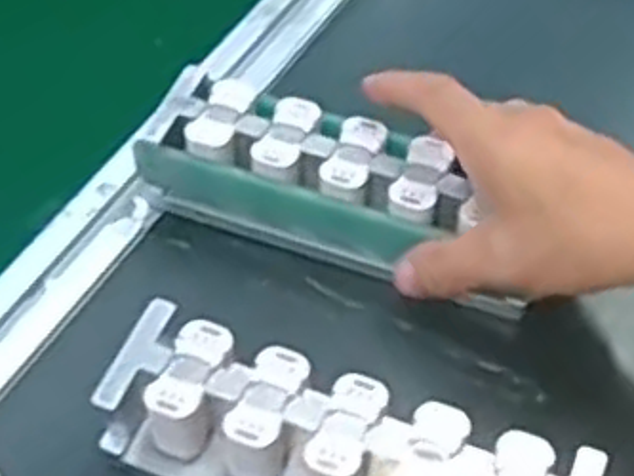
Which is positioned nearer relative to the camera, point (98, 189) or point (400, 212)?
point (400, 212)

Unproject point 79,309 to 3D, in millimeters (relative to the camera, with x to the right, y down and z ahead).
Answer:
(-108, 33, 506)

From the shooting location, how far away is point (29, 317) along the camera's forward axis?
0.50 m

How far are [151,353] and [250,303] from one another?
3.29 inches

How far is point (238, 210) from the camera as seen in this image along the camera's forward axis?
52.9 cm

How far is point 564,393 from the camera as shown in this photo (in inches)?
18.88

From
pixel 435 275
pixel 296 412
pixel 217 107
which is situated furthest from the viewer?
pixel 217 107

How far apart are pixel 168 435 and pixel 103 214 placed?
0.14m

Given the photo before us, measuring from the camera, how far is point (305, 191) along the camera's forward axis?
0.50 meters

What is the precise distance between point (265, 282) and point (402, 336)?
70mm

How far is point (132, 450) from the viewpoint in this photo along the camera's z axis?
0.45 meters

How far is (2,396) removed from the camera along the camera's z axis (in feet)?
1.55

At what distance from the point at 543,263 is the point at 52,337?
8.63 inches

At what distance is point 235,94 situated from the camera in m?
0.53

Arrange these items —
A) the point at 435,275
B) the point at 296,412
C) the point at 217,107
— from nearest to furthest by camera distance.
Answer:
1. the point at 296,412
2. the point at 435,275
3. the point at 217,107

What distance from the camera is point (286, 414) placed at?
419 millimetres

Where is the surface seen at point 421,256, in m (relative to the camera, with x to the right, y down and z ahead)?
(0.045, 0.008, 0.473)

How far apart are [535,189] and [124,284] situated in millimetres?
199

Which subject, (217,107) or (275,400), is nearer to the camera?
(275,400)

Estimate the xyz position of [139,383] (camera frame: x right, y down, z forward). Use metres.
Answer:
(-0.069, 0.057, 0.431)

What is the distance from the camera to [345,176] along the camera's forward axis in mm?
494

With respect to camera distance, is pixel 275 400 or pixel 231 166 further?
pixel 231 166

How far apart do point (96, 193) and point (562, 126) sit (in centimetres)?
23.1
